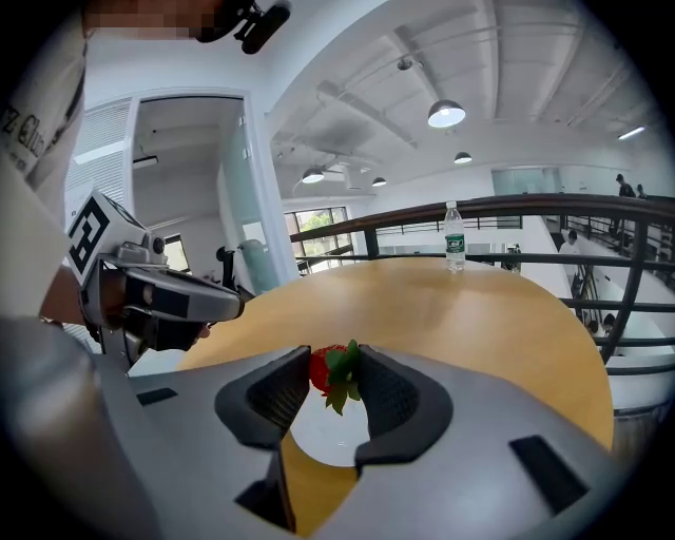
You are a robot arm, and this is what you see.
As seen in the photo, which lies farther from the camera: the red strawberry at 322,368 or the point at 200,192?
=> The point at 200,192 is the farther one.
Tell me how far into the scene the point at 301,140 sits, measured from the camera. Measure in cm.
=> Roughly 348.0 centimeters.
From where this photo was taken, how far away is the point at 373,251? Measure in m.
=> It's 0.897 meters away.
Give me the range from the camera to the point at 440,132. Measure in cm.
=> 388.4 centimeters.
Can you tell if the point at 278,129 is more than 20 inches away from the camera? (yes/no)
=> yes
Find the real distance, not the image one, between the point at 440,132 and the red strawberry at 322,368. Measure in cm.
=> I'd say 699.6 centimeters.
